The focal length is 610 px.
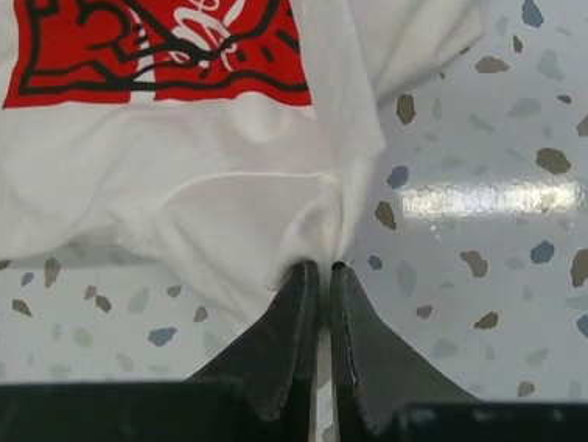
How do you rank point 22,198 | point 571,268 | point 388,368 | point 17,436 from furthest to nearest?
point 22,198 > point 571,268 > point 388,368 > point 17,436

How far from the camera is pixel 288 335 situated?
9.8 cm

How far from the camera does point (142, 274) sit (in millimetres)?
418

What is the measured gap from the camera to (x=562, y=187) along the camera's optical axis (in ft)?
1.205

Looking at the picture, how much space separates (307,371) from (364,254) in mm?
304

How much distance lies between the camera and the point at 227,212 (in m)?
0.368

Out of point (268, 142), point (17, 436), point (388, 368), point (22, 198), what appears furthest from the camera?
point (22, 198)

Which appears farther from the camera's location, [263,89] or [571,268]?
[263,89]

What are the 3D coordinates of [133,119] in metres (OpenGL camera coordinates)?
(-0.112, 0.071, -0.433)

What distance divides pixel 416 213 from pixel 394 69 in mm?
98

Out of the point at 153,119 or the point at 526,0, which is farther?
the point at 153,119

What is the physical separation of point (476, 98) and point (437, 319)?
0.468 feet

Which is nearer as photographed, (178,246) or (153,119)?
(178,246)

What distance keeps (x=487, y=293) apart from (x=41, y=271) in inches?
11.86

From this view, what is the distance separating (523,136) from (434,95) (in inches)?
2.44

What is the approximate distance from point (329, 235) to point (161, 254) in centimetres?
25.4

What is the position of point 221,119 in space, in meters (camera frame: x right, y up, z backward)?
(-0.048, 0.068, -0.412)

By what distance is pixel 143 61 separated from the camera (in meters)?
0.436

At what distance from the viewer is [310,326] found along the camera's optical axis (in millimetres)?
107

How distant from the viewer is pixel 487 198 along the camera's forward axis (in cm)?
37.6

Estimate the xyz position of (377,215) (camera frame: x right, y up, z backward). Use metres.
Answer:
(0.053, 0.004, -0.390)

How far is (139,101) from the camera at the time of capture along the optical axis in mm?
434

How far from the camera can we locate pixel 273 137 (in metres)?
0.396
